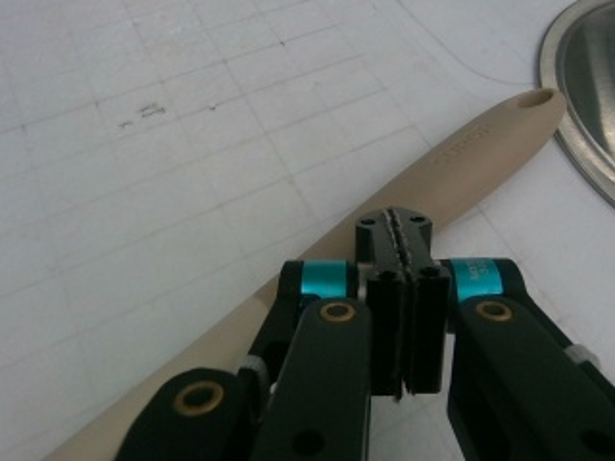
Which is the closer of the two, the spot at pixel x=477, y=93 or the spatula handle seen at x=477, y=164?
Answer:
The spatula handle seen at x=477, y=164 is nearer.
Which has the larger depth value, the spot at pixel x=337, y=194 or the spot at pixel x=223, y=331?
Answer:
That would be the spot at pixel x=337, y=194.
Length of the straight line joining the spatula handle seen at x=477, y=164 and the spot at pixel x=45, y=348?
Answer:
~4.8 inches
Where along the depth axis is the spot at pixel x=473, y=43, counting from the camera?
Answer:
The spot at pixel x=473, y=43 sits about 6.4 inches away.
